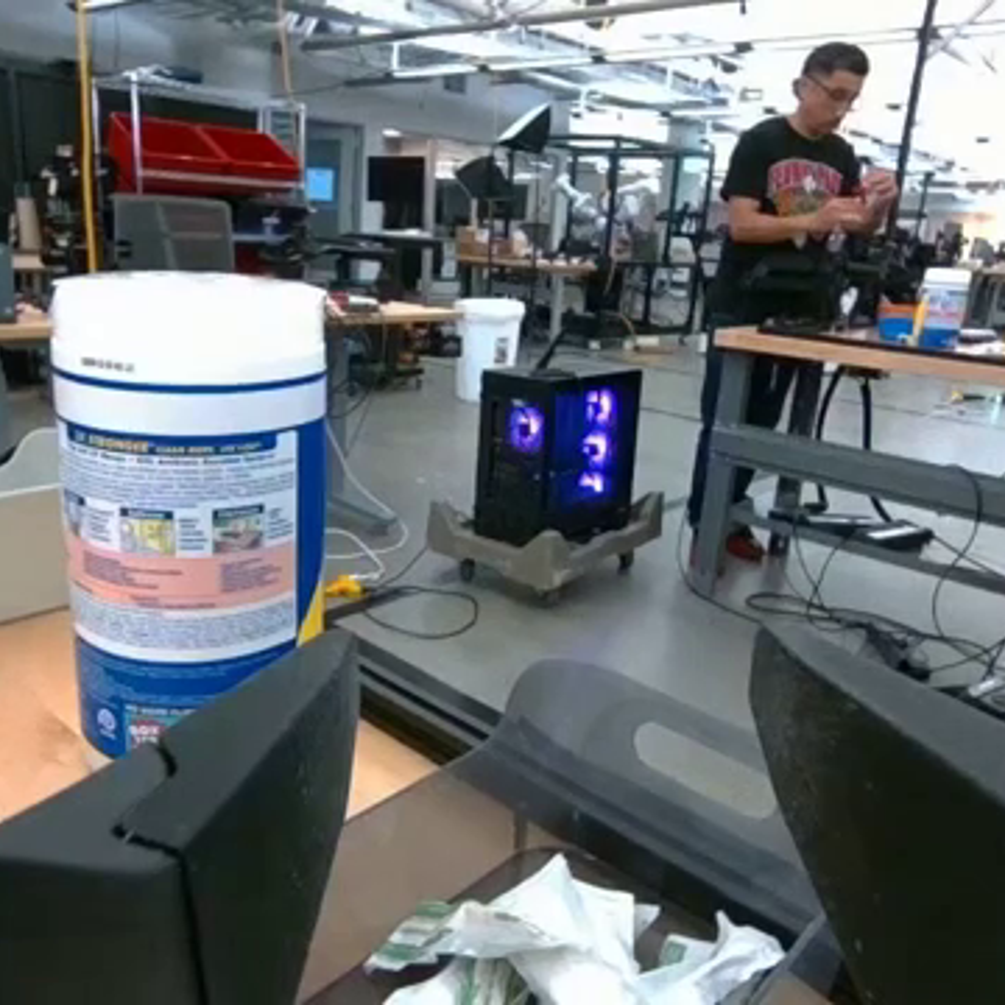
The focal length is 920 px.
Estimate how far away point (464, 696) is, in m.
0.45
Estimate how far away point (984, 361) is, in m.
1.74
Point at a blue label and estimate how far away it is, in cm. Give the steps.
Pixel: (188, 503)
Edges: (75, 589), (318, 586)
Apparent size = √((318 − 75)² + (589 − 586)²) = 243 px
Actual size ≈ 9.8 cm
Depth = focal length × actual size ÷ apparent size = 920 × 9.8 ÷ 243 = 37.1 cm
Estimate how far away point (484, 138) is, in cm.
504.0
